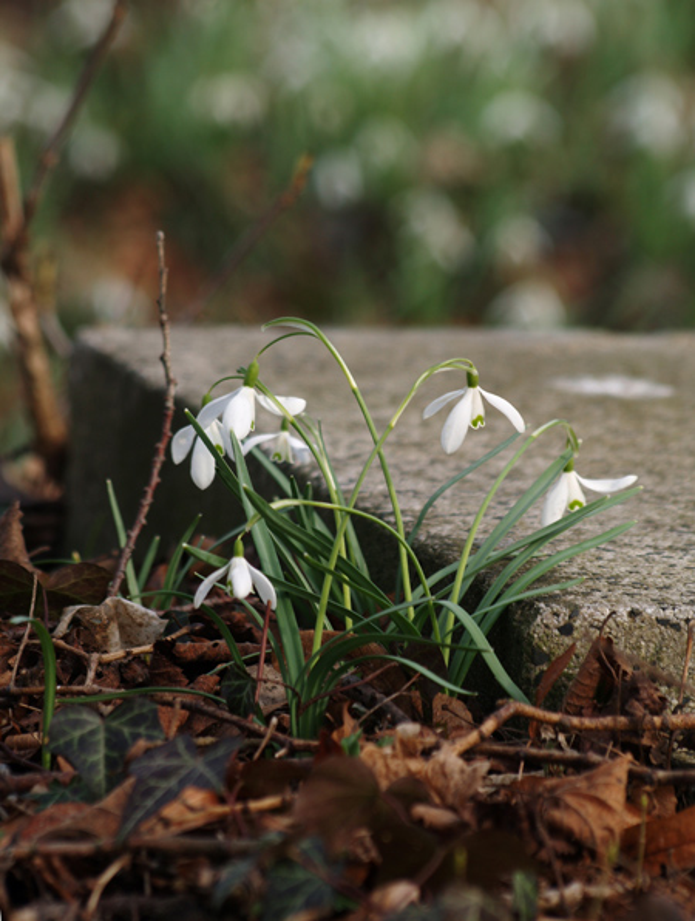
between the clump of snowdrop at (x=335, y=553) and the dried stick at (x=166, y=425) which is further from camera The dried stick
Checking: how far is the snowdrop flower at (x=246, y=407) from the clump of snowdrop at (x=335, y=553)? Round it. About 6 cm
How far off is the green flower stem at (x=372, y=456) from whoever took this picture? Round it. About 48 cm
